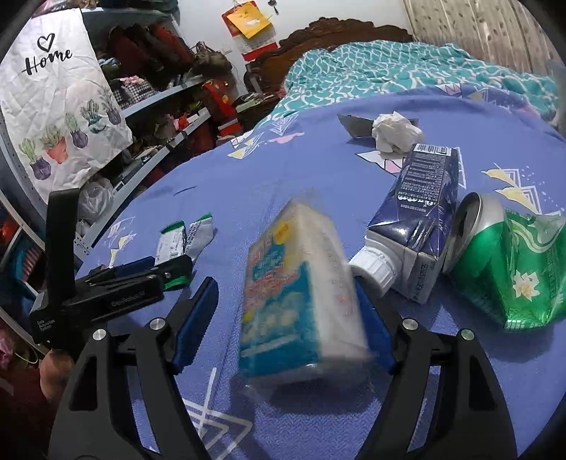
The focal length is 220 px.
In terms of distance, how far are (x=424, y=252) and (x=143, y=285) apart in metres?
0.17

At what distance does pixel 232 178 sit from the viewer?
0.35 meters

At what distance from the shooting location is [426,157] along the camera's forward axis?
130mm

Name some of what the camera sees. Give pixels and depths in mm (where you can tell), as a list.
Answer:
- crushed green can (509, 262)
- tissue pack (301, 301): 87 mm
- crumpled tissue (394, 133): 215 mm
- blue carton (417, 219): 98 mm

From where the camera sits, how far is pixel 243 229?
0.23 m

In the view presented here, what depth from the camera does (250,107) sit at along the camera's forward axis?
5.493ft

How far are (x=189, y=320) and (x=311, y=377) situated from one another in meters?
0.05

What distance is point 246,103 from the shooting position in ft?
5.55

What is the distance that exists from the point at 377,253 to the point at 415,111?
1.277 ft

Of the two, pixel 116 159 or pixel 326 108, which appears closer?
pixel 326 108

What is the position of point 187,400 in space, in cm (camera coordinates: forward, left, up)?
(11.1, 6.9, -12.6)

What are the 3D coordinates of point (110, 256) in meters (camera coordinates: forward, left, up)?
(0.336, 0.343, -0.055)

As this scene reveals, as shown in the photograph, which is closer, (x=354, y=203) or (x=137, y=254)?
(x=354, y=203)

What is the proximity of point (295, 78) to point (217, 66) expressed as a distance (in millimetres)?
762

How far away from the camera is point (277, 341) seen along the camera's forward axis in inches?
3.27

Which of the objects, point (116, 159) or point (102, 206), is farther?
point (116, 159)

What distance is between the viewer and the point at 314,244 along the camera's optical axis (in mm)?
107

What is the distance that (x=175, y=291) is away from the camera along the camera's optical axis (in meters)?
0.20
